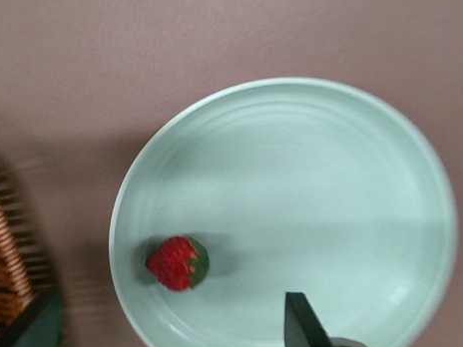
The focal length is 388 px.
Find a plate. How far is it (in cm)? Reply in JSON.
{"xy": [324, 180], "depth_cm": 23.5}
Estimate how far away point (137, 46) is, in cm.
22.4
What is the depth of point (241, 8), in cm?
22.0
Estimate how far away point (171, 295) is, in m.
0.244
